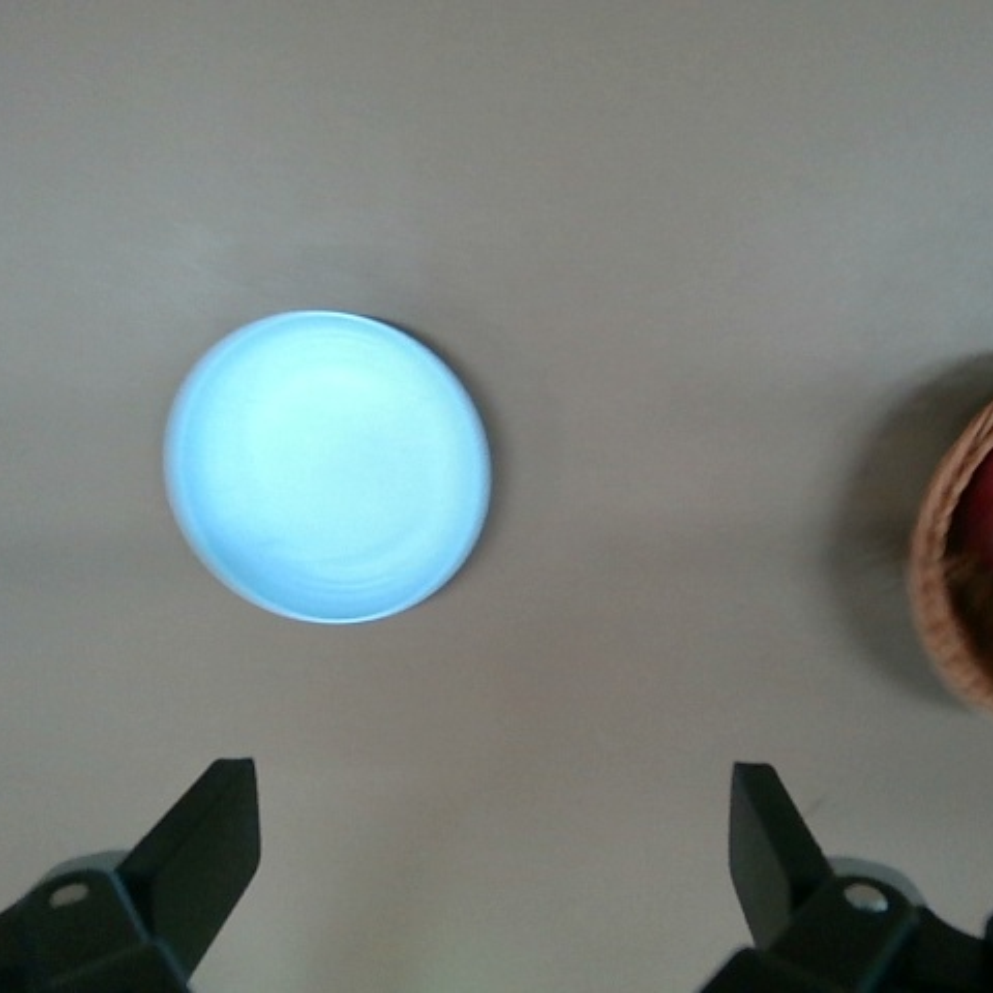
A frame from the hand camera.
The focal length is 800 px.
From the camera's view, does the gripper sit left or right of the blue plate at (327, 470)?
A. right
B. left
A.
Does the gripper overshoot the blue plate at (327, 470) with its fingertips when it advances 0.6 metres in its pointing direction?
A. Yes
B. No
A.
